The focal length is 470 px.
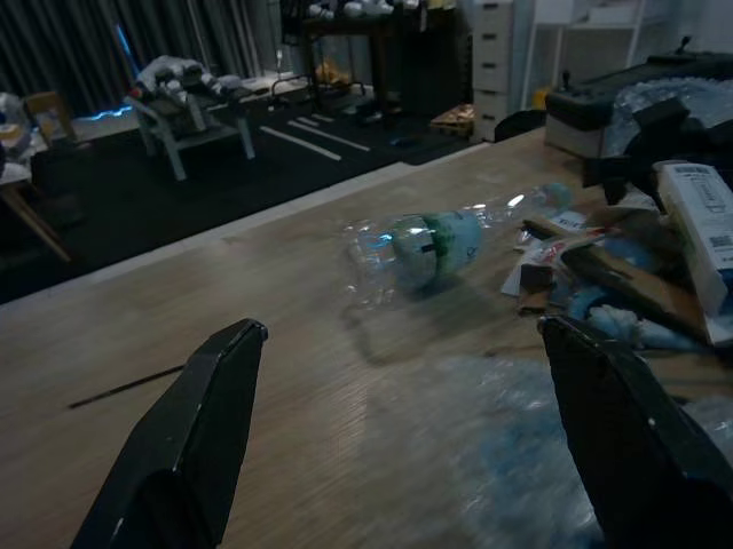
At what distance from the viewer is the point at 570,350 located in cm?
9.7

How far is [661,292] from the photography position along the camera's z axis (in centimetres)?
30.7

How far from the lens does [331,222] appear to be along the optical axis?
1.629ft

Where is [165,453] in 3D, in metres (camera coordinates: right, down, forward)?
(-0.029, 0.026, 0.066)

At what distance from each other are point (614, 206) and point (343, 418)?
32.1 cm

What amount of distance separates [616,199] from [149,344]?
427 mm

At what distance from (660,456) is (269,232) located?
44.9 cm

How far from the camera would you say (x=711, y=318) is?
0.283m

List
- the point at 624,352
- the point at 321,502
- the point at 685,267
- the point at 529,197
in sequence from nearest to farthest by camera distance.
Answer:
1. the point at 624,352
2. the point at 321,502
3. the point at 685,267
4. the point at 529,197

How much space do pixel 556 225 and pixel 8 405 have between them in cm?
44.8

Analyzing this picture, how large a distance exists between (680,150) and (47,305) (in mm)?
578

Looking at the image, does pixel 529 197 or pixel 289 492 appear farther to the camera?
pixel 529 197

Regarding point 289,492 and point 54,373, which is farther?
point 54,373

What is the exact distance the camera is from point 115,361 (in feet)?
1.155

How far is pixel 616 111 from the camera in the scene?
50.6cm

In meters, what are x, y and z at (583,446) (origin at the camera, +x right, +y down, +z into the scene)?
(0.042, 0.034, 0.092)

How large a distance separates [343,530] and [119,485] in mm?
189

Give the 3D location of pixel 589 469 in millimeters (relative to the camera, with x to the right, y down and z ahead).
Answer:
(42, 38, 89)

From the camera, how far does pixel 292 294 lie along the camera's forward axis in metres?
0.392

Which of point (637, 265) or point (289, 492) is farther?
point (637, 265)

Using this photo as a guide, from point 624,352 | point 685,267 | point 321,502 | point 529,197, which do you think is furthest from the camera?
point 529,197

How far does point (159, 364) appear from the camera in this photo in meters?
0.346

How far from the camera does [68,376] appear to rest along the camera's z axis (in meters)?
0.343
